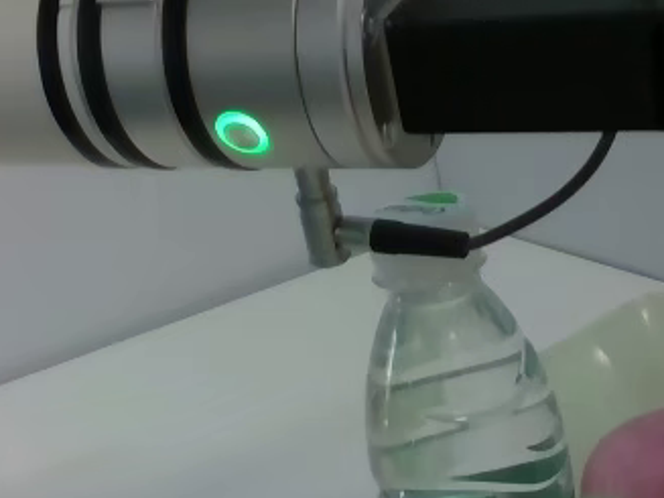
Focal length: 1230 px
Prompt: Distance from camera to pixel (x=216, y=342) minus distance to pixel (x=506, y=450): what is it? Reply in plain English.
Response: by 18.2 inches

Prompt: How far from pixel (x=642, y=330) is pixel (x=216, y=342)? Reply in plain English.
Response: They're about 13.4 inches apart.

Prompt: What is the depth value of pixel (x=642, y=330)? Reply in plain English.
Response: 21.4 inches or so.

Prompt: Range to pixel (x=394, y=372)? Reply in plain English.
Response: Depth: 14.0 inches.

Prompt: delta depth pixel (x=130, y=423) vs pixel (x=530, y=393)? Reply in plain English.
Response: That's about 14.1 inches.

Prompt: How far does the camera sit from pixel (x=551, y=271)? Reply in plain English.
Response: Close to 31.3 inches.

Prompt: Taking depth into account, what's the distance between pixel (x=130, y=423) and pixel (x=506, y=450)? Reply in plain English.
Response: Best guess: 15.8 inches.

